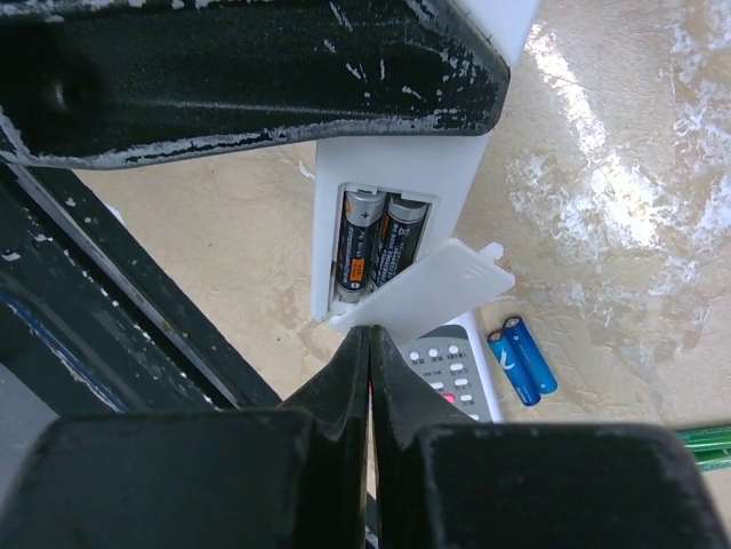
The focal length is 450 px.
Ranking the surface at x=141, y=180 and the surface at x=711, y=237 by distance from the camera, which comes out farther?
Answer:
the surface at x=141, y=180
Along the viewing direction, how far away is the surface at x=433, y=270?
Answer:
11.8 cm
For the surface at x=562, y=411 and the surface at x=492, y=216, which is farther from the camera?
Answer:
the surface at x=562, y=411
